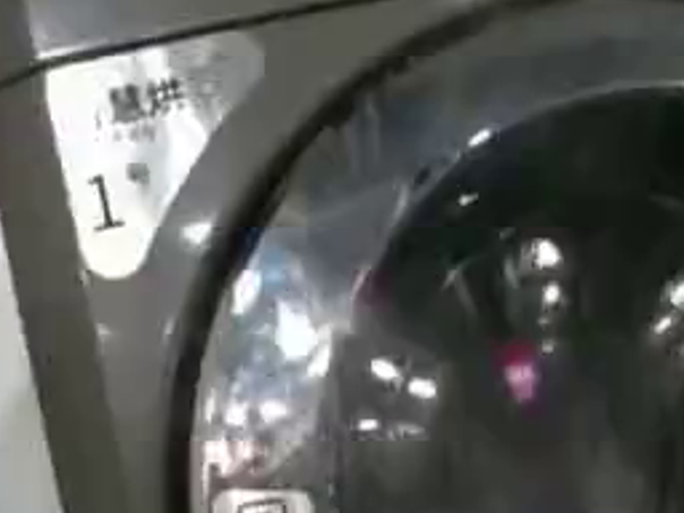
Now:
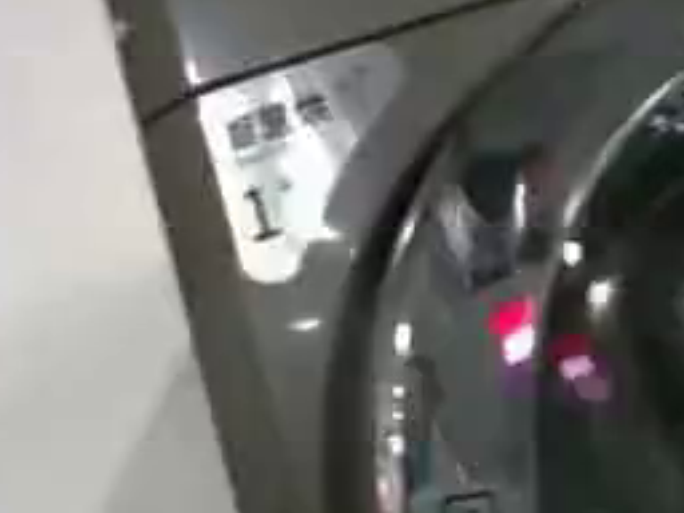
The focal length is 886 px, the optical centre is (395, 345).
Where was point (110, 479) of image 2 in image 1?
out of view
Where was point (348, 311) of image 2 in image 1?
[192, 313]
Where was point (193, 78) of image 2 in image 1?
[40, 52]
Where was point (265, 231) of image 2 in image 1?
[109, 221]
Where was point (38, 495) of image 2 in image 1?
out of view
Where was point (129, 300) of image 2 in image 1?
out of view
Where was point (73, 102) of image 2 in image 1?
out of view
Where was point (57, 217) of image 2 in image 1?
out of view
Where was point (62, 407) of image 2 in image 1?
out of view
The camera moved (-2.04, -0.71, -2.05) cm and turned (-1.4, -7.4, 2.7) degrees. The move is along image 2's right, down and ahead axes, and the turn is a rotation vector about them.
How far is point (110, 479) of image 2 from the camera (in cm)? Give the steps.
Match in image 1: out of view, so can't triangulate
Estimated depth ≈ 117.9 cm
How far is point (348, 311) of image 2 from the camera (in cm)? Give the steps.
Match in image 1: (192, 313)
Lens distortion: small
With the camera's turn undone = (192, 313) rotated by (1.4, 7.4, -2.7) degrees = (308, 299)
Parallax in x = 308 - 348 = -40 px
Pixels from centre = 308 - 395 = -87 px
Depth = (focal length · move right - pixels from centre · move ahead) / parallax = (886 · (-2.04) - (-87) · (-2.05)) / (-40) = (-1807.44 - 178.35) / (-40) = -1985.79 / (-40) = 49.6 cm
